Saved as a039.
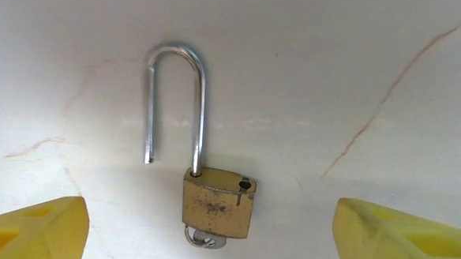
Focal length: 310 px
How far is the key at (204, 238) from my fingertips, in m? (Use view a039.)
0.058 metres
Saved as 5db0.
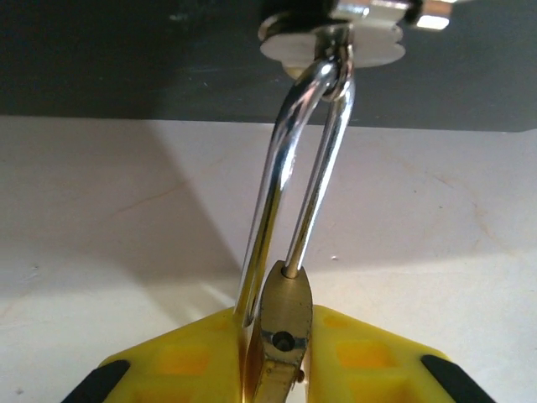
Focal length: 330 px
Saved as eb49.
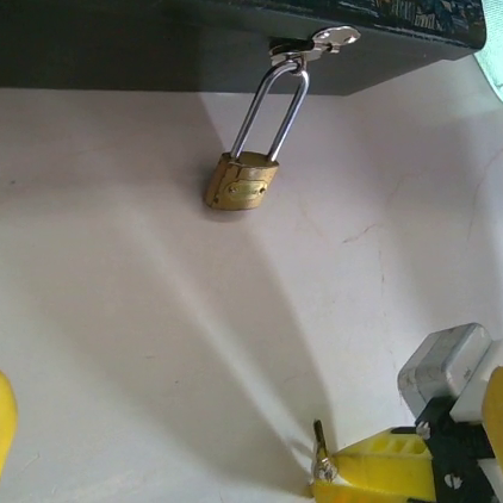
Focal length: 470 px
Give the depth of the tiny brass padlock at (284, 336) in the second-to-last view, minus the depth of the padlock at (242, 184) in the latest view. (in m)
-0.138 metres
